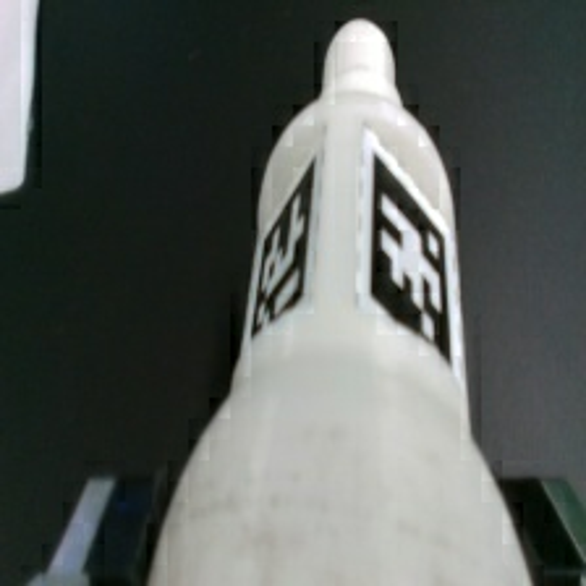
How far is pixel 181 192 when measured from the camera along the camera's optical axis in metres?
0.138

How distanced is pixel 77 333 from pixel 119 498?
0.060 metres

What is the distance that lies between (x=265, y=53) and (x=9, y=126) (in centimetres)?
9.3

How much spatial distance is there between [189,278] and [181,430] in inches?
1.08

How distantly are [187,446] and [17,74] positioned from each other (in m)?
0.111

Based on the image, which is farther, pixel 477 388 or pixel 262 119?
pixel 262 119

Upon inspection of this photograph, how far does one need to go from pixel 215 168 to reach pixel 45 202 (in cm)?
5.7

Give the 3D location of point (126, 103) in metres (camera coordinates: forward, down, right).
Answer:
(0.149, -0.038, -0.061)

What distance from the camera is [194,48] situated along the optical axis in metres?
0.156

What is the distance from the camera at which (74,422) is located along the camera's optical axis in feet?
0.383

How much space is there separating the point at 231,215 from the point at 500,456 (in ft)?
0.289

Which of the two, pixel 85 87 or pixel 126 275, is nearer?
pixel 126 275

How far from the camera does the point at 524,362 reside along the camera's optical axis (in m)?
0.117

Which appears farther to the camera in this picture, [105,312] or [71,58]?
[71,58]

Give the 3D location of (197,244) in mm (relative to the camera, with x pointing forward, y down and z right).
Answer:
(132, -8, -32)

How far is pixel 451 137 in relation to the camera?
140 millimetres

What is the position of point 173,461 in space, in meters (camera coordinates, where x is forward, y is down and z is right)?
(0.113, 0.027, -0.034)

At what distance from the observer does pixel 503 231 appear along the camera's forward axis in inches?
5.09

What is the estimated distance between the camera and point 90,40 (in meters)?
0.159

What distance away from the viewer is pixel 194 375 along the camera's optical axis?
0.119m

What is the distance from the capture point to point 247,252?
0.130m
